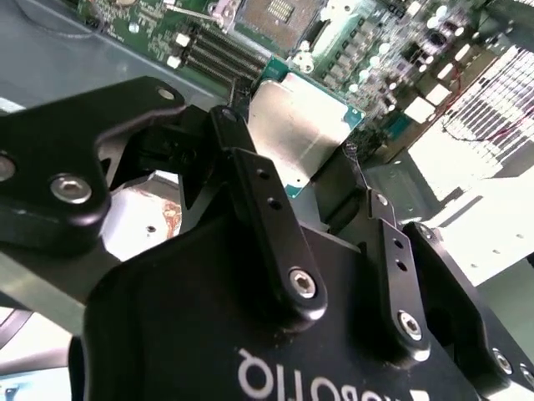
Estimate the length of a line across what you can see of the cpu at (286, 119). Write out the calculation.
Physical size ≈ 4.7 cm
Endpoints: (255, 92), (329, 156)
Apparent size = √((329 − 255)² + (156 − 92)²) = 98 px
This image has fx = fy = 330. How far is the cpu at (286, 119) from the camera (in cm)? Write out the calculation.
Distance = focal length × physical size / apparent size = 330 × 4.7 / 98 = 15.8 cm
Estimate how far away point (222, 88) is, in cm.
30.5
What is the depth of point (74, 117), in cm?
7.9
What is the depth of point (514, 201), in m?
0.431
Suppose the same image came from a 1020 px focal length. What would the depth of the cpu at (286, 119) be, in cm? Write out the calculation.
Distance = focal length × physical size / apparent size = 1020 × 4.7 / 98 = 48.9 cm
